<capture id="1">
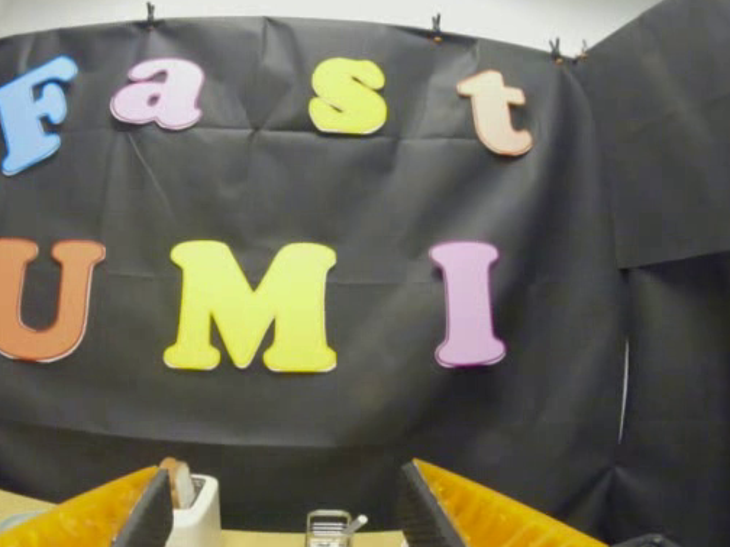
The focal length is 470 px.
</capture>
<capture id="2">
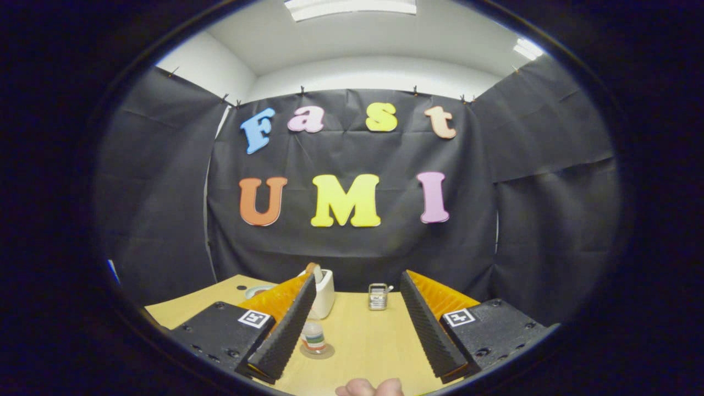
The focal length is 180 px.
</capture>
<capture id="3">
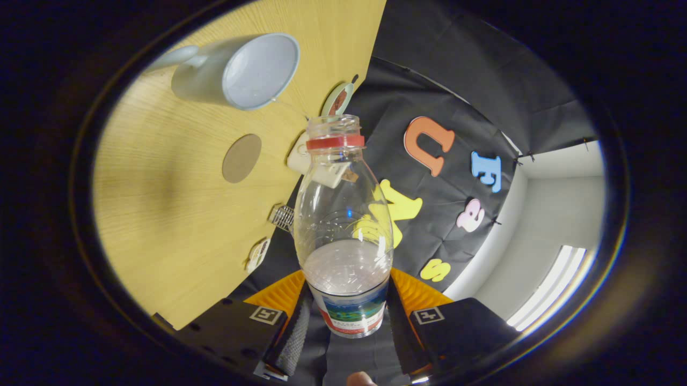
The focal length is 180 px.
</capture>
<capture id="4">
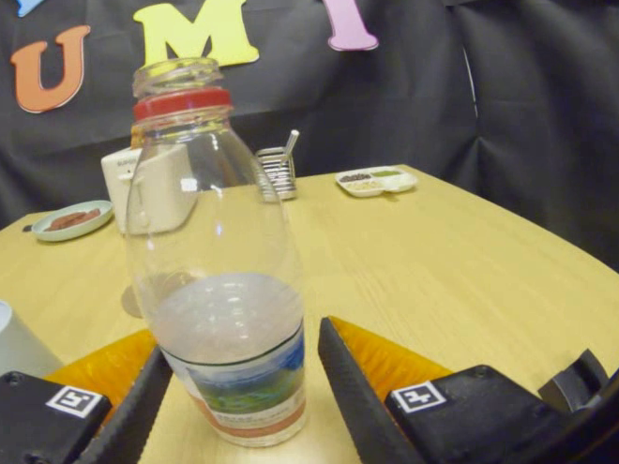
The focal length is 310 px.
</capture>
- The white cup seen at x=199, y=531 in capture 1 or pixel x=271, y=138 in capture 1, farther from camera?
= pixel x=271, y=138 in capture 1
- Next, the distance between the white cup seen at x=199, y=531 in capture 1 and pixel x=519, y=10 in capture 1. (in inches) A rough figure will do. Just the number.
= 74
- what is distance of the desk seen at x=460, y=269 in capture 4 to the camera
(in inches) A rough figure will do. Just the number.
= 13
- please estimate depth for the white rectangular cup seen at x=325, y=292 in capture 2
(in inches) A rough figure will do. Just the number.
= 21
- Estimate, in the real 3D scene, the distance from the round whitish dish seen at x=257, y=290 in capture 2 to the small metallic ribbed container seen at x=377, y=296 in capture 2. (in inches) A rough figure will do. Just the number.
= 21
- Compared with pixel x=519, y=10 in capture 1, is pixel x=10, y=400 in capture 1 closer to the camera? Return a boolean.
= true
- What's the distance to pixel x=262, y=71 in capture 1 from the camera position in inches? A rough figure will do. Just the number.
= 43
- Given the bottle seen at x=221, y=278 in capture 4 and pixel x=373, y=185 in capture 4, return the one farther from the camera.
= pixel x=373, y=185 in capture 4
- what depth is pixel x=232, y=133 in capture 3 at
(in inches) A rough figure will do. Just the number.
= 9
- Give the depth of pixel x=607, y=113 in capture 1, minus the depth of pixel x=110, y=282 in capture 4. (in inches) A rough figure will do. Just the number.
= 31
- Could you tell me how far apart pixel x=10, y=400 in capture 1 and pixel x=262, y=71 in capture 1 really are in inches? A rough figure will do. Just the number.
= 43
